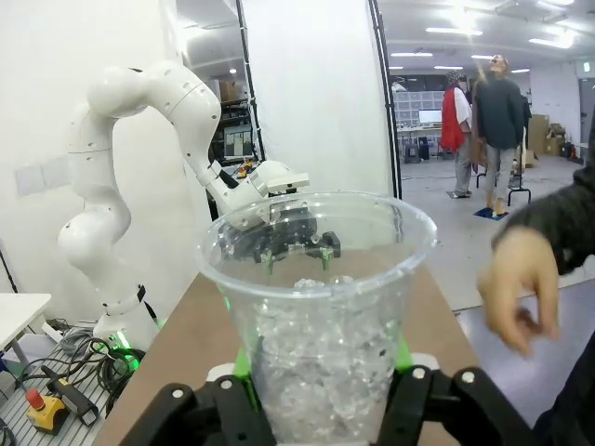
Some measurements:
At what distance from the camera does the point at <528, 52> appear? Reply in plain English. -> The z-distance from the camera to the point at <528, 52> is 4.682 metres.
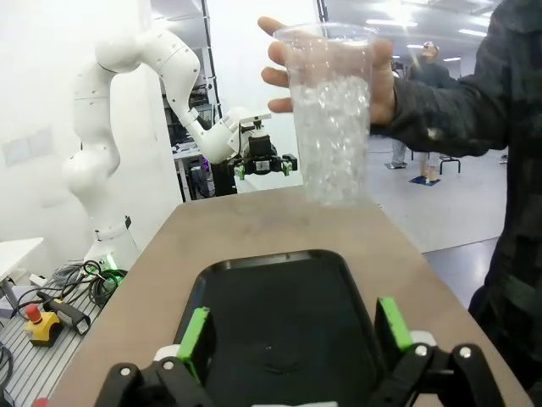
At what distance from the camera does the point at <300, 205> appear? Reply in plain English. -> The z-distance from the camera to the point at <300, 205> is 0.811 metres.
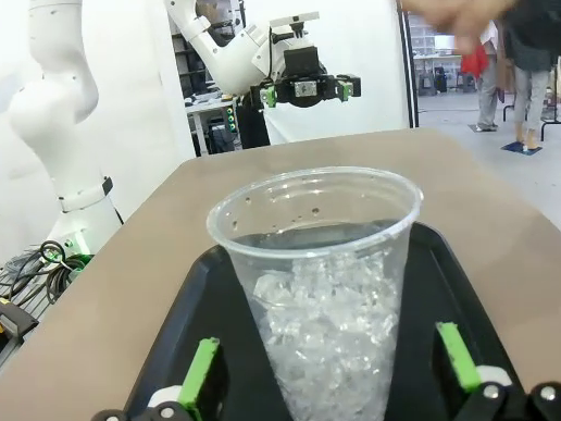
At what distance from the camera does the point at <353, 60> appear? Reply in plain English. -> The z-distance from the camera to the point at <353, 60> is 2.065 metres.
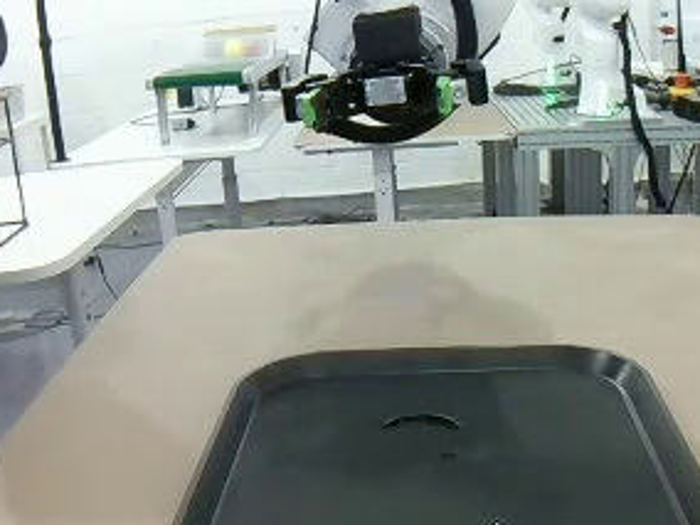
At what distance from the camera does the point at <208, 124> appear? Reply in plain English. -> The z-distance from the camera to the point at <208, 124> is 2.606 metres.
